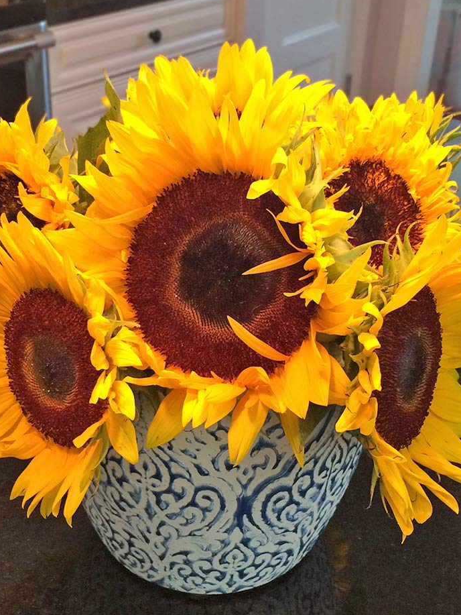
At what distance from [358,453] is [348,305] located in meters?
0.17

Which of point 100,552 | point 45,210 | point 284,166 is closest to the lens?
point 284,166

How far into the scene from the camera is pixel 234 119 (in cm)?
46

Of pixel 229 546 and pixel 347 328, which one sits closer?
pixel 347 328

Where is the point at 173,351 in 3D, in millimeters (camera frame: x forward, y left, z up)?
(475, 31, -24)

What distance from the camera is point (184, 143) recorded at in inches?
18.8

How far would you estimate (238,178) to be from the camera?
0.48 m

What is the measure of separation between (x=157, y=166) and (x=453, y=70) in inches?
217

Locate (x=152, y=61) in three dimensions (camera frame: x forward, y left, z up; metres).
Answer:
(2.53, 0.23, 0.71)

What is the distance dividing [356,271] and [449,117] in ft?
0.85

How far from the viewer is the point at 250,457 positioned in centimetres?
52

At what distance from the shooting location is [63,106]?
230 cm

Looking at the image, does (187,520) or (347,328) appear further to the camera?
(187,520)

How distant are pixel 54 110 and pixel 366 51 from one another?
184 centimetres

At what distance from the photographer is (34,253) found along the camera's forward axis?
47 centimetres

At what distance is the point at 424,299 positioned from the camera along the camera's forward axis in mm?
501

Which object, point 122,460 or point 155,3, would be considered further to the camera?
point 155,3

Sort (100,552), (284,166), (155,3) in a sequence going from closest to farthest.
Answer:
(284,166), (100,552), (155,3)

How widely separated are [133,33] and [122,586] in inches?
77.5

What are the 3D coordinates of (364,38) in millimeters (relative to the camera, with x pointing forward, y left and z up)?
(3643, -556, 1118)

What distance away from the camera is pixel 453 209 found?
24.4 inches

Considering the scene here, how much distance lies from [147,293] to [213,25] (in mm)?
2326

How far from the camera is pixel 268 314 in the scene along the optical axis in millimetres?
469
